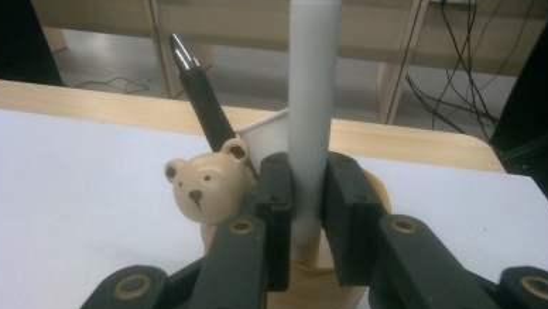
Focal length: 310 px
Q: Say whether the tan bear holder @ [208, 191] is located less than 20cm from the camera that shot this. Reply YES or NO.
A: YES.
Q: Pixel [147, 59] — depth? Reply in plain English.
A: The estimated depth of pixel [147, 59] from the camera is 225.1cm.
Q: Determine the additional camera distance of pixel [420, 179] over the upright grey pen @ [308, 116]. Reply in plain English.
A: The depth of pixel [420, 179] minus the depth of the upright grey pen @ [308, 116] comes out to 17.6cm.
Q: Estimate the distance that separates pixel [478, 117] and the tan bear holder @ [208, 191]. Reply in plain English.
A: Measured in 3D, the distance from pixel [478, 117] to the tan bear holder @ [208, 191] is 192.3cm.
